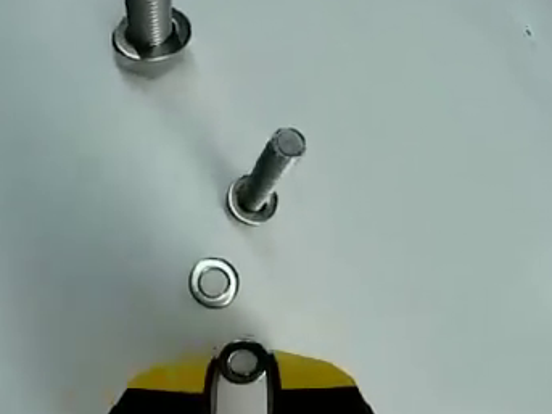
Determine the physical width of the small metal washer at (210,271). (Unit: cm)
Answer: 1.9 cm
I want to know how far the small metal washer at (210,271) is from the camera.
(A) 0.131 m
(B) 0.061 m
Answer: A
